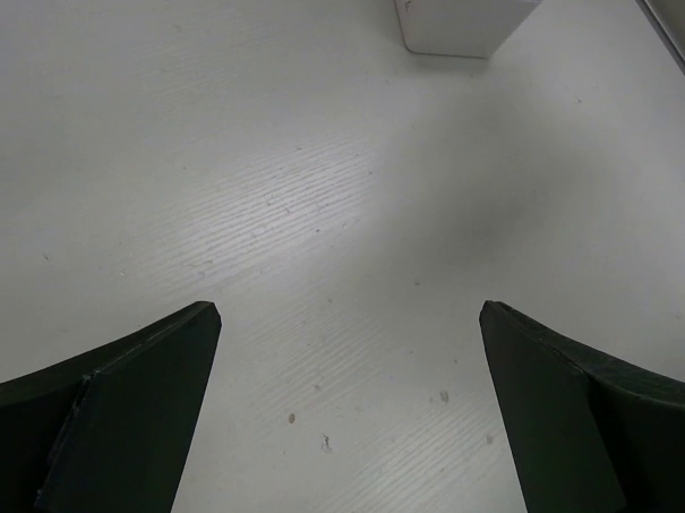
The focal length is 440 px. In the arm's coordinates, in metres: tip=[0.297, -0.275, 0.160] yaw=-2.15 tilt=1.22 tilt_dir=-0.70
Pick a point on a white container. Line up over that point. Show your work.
White container: at (446, 18)
Going straight down, the gripper lands at: (284, 356)
Gap right in the image ~ 0.106 m
Gap up in the image ~ 0.257 m
Image right, in the arm's axes = (cos(yaw), sin(yaw)) = (cos(-2.15), sin(-2.15)) = (-0.547, -0.837)
Image up, in the arm's axes = (-sin(yaw), cos(yaw)) = (0.837, -0.547)
Move = gap right * image right + gap up * image up = 0.106 * (-0.547, -0.837) + 0.257 * (0.837, -0.547) = (0.157, -0.229) m
Goal = tip + move = (0.297, -0.275) + (0.157, -0.229) = (0.454, -0.504) m
Distance to move = sqrt(0.157**2 + (-0.229)**2) = 0.278 m
Lined up already (within 0.02 m)? 0.278 >= 0.02, so no
